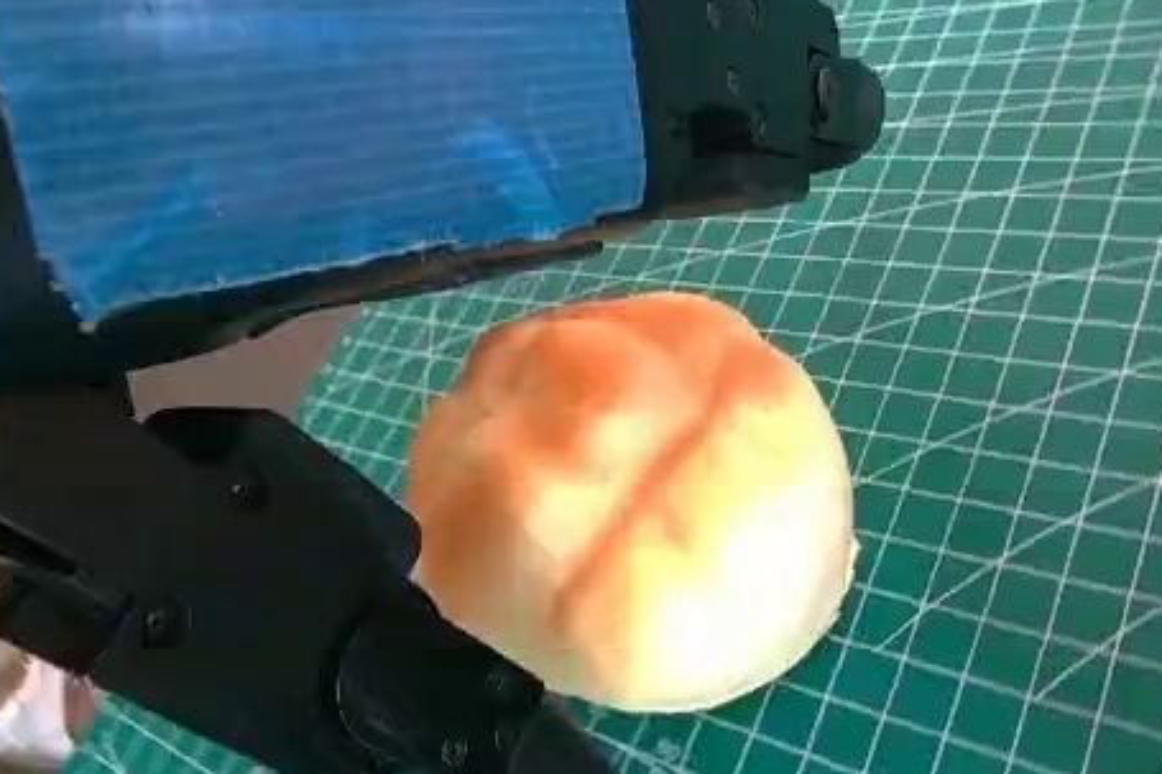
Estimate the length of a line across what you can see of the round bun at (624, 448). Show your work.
Real span ~ 6.7 cm
Endpoints: (608, 297), (654, 710)
Span in pixels = sqrt((654 - 608)**2 + (710 - 297)**2) = 416 px
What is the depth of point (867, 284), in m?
0.206
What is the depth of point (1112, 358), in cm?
17.2
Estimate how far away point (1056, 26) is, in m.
0.222
